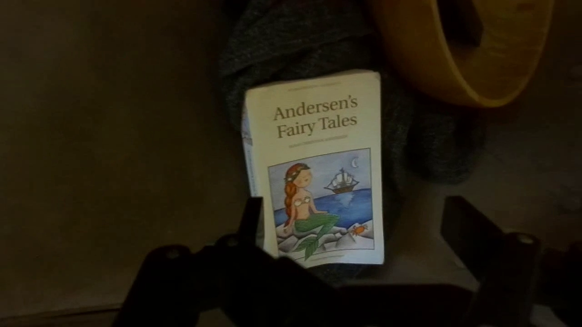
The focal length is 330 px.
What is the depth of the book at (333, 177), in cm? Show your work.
True size ~ 13.3 cm
Edge pixels: (249, 182), (382, 175)
Apparent size = sqrt((382 - 249)**2 + (182 - 175)**2) = 133 px
Distance = focal length * true size / apparent size = 330 * 13.3 / 133 = 33.0 cm
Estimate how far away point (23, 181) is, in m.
0.231
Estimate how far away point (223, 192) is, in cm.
32.3
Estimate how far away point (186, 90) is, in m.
0.293
